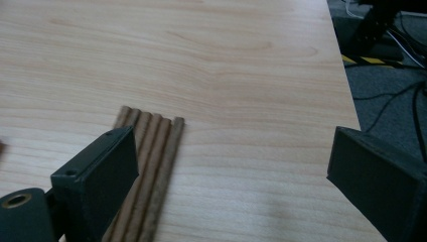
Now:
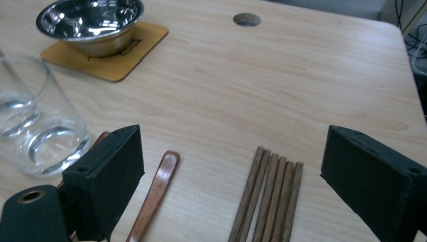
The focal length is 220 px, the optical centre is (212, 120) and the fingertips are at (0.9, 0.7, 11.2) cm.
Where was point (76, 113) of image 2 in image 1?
out of view
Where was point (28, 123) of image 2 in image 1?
out of view
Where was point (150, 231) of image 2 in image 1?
out of view
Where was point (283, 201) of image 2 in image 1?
[150, 174]
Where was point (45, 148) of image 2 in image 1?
out of view
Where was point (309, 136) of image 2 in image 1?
[199, 81]
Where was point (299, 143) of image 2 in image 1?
[184, 93]
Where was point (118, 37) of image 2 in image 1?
out of view
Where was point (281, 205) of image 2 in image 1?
[146, 180]
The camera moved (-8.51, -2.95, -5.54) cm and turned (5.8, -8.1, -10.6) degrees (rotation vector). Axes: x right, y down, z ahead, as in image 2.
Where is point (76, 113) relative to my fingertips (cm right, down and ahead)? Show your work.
Same point in image 1: out of view, so can't triangulate
Depth ≈ 20.1 cm
Right of the camera ≈ -12.6 cm
Down from the camera ≈ -0.7 cm
From the fingertips = (right, down, depth) - fingertips = (-12.6, -0.7, 20.1) - (0.9, 0.7, 11.2) = (-13.5, -1.4, 8.9) cm
Between the fingers? no
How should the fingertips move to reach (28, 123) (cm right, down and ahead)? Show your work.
Same point in image 1: out of view, so can't triangulate
Depth ≈ 15.1 cm
Right of the camera ≈ -12.8 cm
Down from the camera ≈ 0.2 cm
From the fingertips = (right, down, depth) - fingertips = (-12.8, 0.2, 15.1) - (0.9, 0.7, 11.2) = (-13.7, -0.5, 3.9) cm
Between the fingers? no
